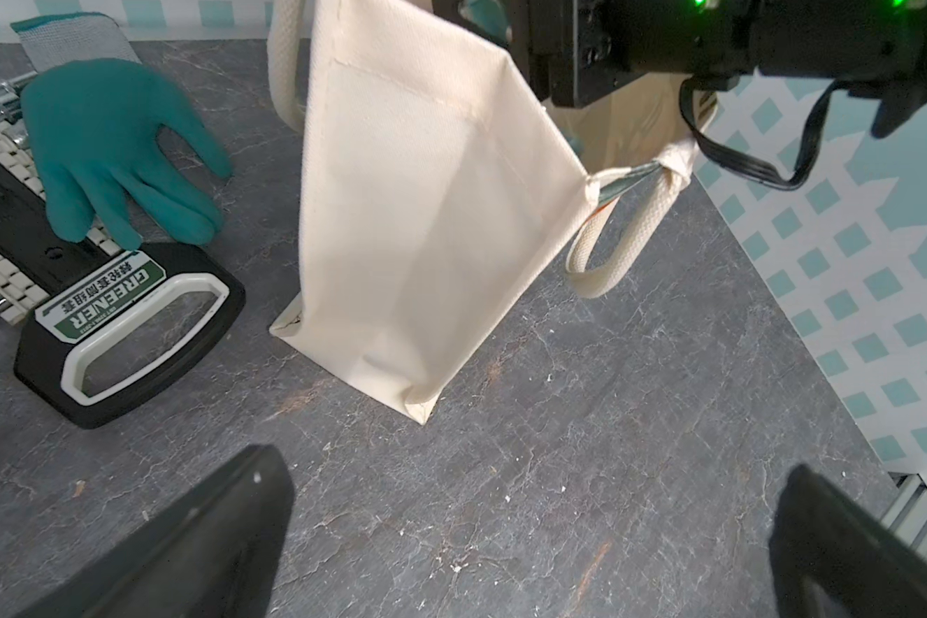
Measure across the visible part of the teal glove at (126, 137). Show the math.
Real span ≈ 13.5 cm
Endpoints: (120, 59), (136, 248)
Apparent span = sqrt((136 - 120)^2 + (248 - 59)^2) = 190 px
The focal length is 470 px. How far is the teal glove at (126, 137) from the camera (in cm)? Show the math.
Depth = focal length * real span / apparent span = 470 * 13.5 / 190 = 33.4 cm
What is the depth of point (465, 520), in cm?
36.8
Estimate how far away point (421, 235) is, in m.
0.216
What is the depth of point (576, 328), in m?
0.460
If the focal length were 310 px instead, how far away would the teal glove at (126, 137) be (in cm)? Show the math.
Depth = focal length * real span / apparent span = 310 * 13.5 / 190 = 22.0 cm
